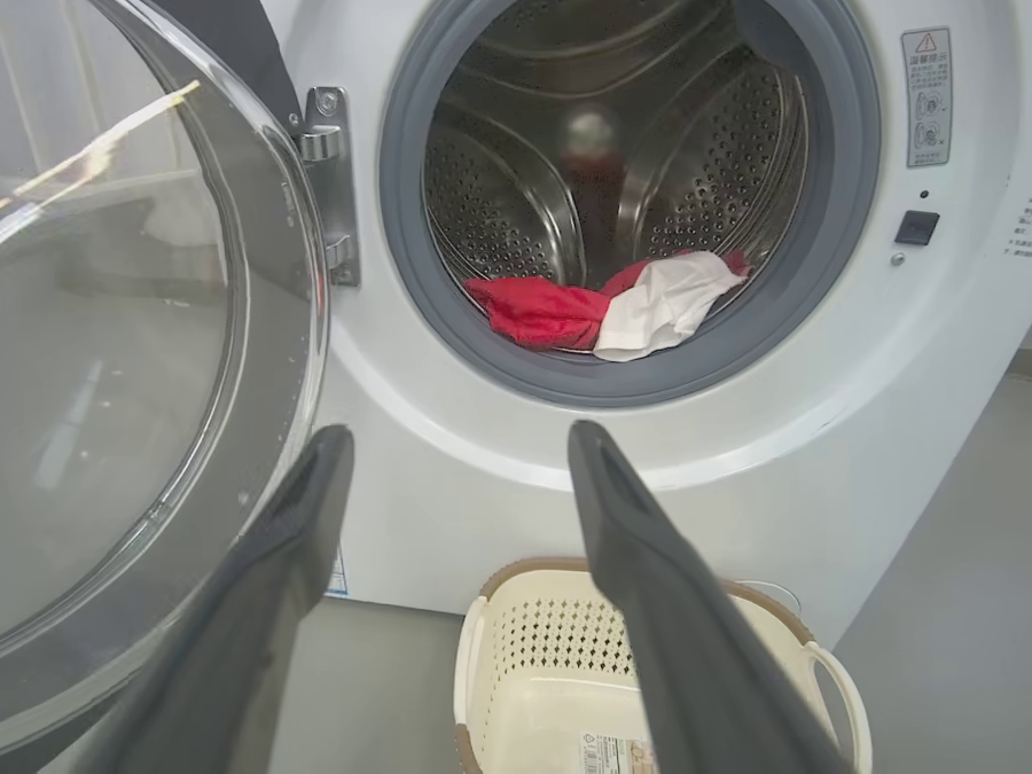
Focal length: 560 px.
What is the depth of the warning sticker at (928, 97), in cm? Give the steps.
True span ≈ 7.9 cm
Edge pixels: (925, 29), (931, 165)
Apparent span = √((931 − 925)² + (165 − 29)²) = 136 px
Depth = focal length × true span / apparent span = 560 × 7.9 / 136 = 32.5 cm
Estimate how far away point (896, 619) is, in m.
0.64
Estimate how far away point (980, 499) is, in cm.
82.2
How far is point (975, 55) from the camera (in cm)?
30.5
